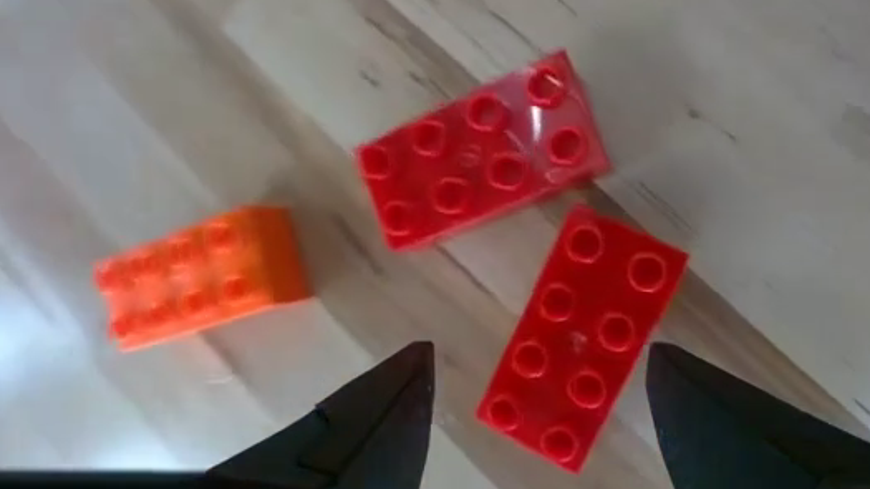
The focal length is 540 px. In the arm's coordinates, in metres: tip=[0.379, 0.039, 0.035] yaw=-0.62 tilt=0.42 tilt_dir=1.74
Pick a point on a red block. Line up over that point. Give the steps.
Red block: at (491, 153)
Going straight down, the gripper lands at: (574, 346)
Offset right in the image ≈ -0.022 m
Offset up in the image ≈ 0.050 m
Image right, in the arm's axes = (cos(yaw), sin(yaw)) = (cos(-0.62), sin(-0.62)) = (0.814, -0.581)
Image up, in the arm's axes = (-sin(yaw), cos(yaw)) = (0.581, 0.814)
Move = offset right × image right + offset up × image up = -0.022 × (0.814, -0.581) + 0.050 × (0.581, 0.814) = (0.011, 0.053) m
Target = tip + move = (0.379, 0.039) + (0.011, 0.053) = (0.390, 0.092) m
Length of the move = √(0.011² + 0.053²) = 0.054 m
Already lined up (within 0.02 m)? 0.054 ≥ 0.02, so no
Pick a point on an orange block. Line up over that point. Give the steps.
Orange block: at (219, 272)
Going straight down, the gripper lands at: (574, 346)
Offset right in the image ≈ -0.109 m
Offset up in the image ≈ 0.018 m
Image right, in the arm's axes = (cos(yaw), sin(yaw)) = (cos(-0.62), sin(-0.62)) = (0.814, -0.581)
Image up, in the arm's axes = (-sin(yaw), cos(yaw)) = (0.581, 0.814)
Move = offset right × image right + offset up × image up = -0.109 × (0.814, -0.581) + 0.018 × (0.581, 0.814) = (-0.078, 0.078) m
Target = tip + move = (0.379, 0.039) + (-0.078, 0.078) = (0.301, 0.117) m
Length of the move = √((-0.078)² + 0.078²) = 0.110 m
Already lined up (within 0.02 m)? 0.110 ≥ 0.02, so no
